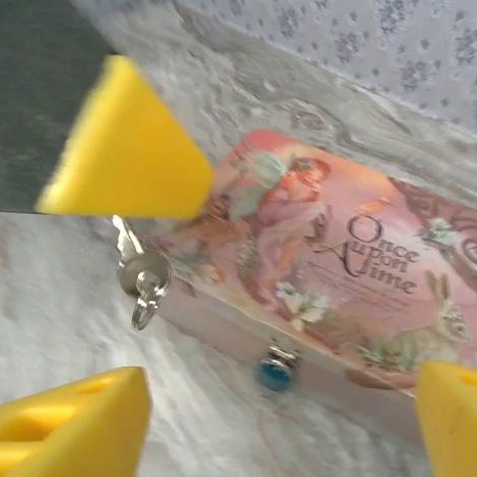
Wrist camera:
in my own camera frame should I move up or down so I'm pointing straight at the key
up
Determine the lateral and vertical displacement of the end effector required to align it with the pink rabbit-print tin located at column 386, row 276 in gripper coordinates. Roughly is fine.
right 8 cm, then down 7 cm
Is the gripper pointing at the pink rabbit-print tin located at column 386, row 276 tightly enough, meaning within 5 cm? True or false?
false
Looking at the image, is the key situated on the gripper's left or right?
left
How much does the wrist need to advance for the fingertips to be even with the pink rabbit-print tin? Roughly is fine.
around 17 cm
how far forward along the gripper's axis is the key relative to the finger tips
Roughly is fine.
around 2 cm
